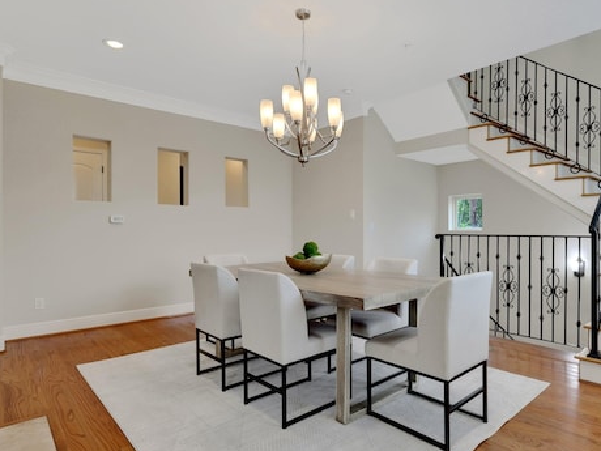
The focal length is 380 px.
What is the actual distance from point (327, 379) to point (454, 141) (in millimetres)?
3655

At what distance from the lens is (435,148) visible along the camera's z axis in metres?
5.16

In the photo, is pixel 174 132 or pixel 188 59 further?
pixel 174 132

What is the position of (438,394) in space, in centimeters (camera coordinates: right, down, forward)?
(94, 114, 244)

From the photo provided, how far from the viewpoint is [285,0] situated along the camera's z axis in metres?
2.83

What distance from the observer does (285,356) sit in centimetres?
213

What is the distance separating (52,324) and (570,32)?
5.67 m

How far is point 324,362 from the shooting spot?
315 centimetres

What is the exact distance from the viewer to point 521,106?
5461 millimetres

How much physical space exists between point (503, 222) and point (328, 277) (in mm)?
4462

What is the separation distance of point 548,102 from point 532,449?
16.9ft

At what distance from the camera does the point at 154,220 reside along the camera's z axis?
4.98 m

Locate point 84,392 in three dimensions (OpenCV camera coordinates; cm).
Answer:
(-148, 117, 278)

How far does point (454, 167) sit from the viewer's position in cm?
644

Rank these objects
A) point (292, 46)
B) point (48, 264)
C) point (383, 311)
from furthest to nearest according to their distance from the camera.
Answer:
point (48, 264), point (292, 46), point (383, 311)

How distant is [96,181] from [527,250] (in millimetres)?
6610

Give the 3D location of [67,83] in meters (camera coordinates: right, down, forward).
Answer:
(-2.45, -1.50, 4.43)

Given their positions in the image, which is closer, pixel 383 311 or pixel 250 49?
pixel 383 311

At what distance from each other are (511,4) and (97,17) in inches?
124

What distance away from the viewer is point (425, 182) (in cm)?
630

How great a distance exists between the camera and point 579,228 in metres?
5.11

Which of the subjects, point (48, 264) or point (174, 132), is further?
point (174, 132)

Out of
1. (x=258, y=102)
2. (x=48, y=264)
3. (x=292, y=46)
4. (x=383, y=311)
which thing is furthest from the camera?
(x=258, y=102)
